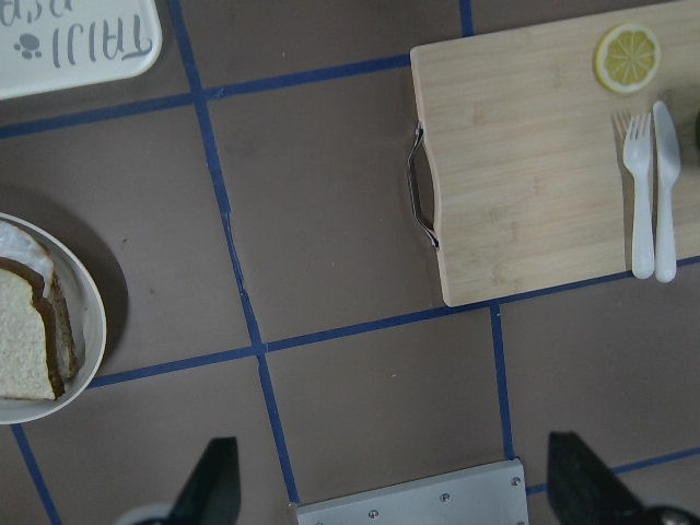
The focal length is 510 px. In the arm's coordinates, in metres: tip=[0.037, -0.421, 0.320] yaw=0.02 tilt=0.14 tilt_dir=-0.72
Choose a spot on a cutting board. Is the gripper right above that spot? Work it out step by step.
Cutting board: pixel (533, 185)
Going straight down, the gripper lands at: (330, 255)
Gap right in the picture ≈ 0.186 m
Gap up in the picture ≈ 0.061 m
Picture right, in the arm's axes = (cos(yaw), sin(yaw)) = (cos(0.02), sin(0.02)) = (1.000, 0.020)
Picture up, in the arm's axes = (-sin(yaw), cos(yaw)) = (-0.020, 1.000)
Move = gap right × picture right + gap up × picture up = 0.186 × (1.000, 0.020) + 0.061 × (-0.020, 1.000) = (0.185, 0.065) m
Goal = tip + move = (0.037, -0.421) + (0.185, 0.065) = (0.222, -0.356) m
Distance to move = √(0.185² + 0.065²) = 0.196 m
Lined up (within 0.02 m)? 0.196 ≥ 0.02, so no
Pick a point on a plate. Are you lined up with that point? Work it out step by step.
Plate: pixel (85, 308)
Going straight down, the gripper lands at: (330, 255)
Gap right in the picture ≈ -0.224 m
Gap up in the picture ≈ -0.040 m
Picture right, in the arm's axes = (cos(yaw), sin(yaw)) = (cos(0.02), sin(0.02)) = (1.000, 0.020)
Picture up, in the arm's axes = (-sin(yaw), cos(yaw)) = (-0.020, 1.000)
Move = gap right × picture right + gap up × picture up = -0.224 × (1.000, 0.020) + (-0.040) × (-0.020, 1.000) = (-0.223, -0.044) m
Goal = tip + move = (0.037, -0.421) + (-0.223, -0.044) = (-0.186, -0.465) m
Distance to move = √((-0.223)² + (-0.044)²) = 0.227 m
Lined up (within 0.02 m)? 0.227 ≥ 0.02, so no
